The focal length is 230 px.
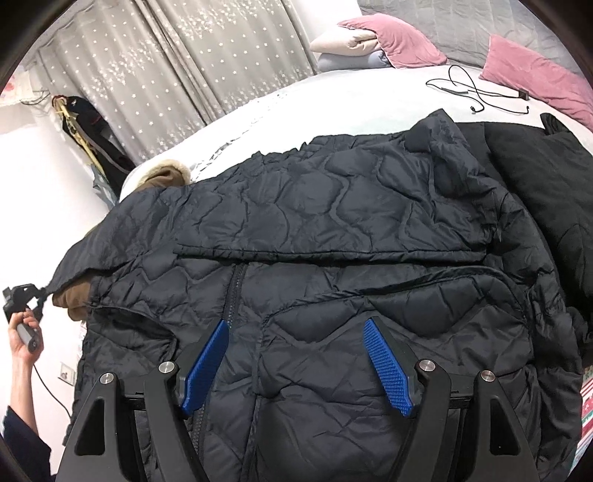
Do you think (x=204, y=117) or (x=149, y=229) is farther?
(x=204, y=117)

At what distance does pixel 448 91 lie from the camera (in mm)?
485

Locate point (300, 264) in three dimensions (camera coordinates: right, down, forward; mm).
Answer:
(3, 5, 226)

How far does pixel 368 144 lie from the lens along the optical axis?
1.087ft

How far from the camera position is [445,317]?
0.132 meters

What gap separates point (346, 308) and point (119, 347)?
0.320 meters

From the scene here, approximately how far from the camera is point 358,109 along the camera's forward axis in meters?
0.526

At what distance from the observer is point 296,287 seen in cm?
20.9

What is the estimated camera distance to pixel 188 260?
0.898 feet

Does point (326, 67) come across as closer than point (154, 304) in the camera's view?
No

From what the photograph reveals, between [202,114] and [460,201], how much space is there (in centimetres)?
225.6

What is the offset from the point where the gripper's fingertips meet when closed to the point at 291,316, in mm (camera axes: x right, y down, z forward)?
(-6, 11, 57)

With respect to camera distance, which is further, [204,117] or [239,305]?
[204,117]

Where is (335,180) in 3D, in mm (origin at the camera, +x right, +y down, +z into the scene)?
(48, -98, 269)

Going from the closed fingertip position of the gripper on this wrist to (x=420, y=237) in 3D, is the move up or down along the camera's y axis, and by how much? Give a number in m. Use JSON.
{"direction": "up", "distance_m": 0.057}

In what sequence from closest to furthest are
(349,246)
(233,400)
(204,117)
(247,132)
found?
(233,400) → (349,246) → (247,132) → (204,117)

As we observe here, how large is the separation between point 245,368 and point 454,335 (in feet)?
0.546

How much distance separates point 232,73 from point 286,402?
2.440 metres

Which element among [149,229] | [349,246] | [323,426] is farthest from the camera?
[149,229]

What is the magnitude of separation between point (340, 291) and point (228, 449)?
163mm

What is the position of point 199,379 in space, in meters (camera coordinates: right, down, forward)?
(-0.036, 0.044, 0.071)

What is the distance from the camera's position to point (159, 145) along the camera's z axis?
1.650 m

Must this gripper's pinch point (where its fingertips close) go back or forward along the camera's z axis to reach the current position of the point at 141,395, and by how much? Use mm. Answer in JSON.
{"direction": "back", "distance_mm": 73}

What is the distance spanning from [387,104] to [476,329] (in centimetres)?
63.5

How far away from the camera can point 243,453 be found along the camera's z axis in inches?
5.02

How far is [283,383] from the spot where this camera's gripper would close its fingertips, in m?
0.060

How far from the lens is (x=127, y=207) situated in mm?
365
